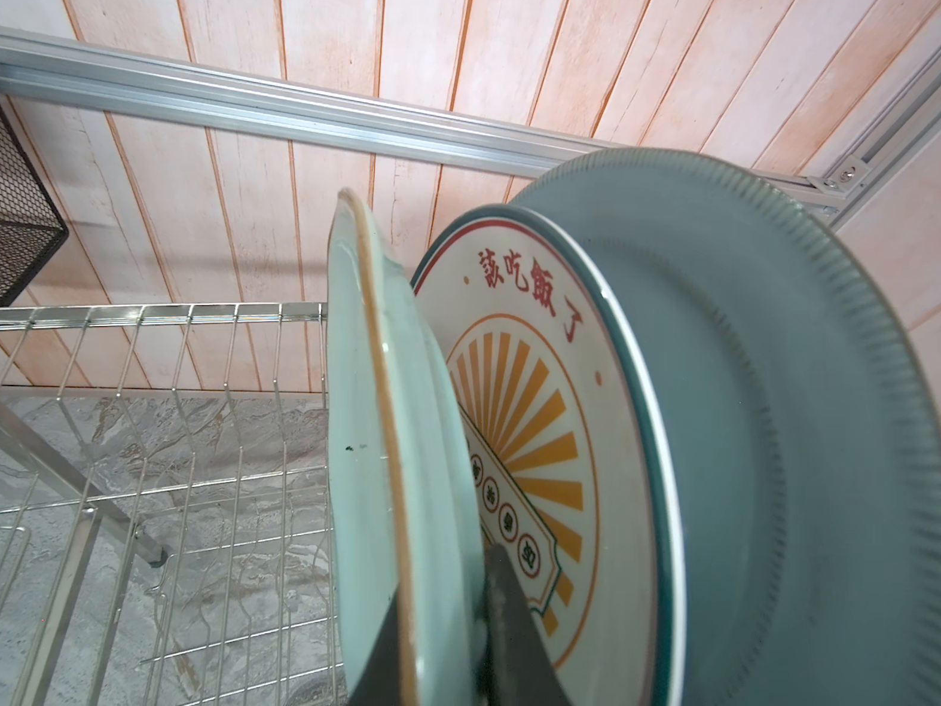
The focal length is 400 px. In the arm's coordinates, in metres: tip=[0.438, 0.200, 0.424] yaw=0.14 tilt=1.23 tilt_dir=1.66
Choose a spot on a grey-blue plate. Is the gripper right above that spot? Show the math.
Grey-blue plate: at (826, 550)
Spot straight below the gripper: (449, 569)
Error right in the image: about 0.077 m
Error up in the image: about -0.001 m
Image right, in the arm's axes = (cos(yaw), sin(yaw)) = (cos(0.14), sin(0.14)) = (0.990, 0.140)
Image up, in the arm's axes = (-sin(yaw), cos(yaw)) = (-0.140, 0.990)
Move = error right * image right + error up * image up = 0.077 * (0.990, 0.140) + (-0.001) * (-0.140, 0.990) = (0.076, 0.010) m
New position = tip + move = (0.438, 0.200) + (0.076, 0.010) = (0.514, 0.210) m
Length of the move = sqrt(0.076^2 + 0.010^2) = 0.077 m
Lined up (within 0.02 m)? 0.077 >= 0.02, so no
